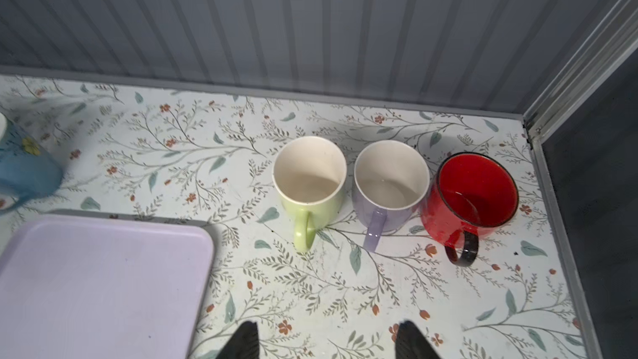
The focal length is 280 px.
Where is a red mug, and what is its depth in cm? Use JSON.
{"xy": [472, 201], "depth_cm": 38.2}
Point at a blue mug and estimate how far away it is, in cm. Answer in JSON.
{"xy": [3, 162], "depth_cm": 33.5}
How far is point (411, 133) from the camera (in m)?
0.457
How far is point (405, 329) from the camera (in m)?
0.091
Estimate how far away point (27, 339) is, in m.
0.318
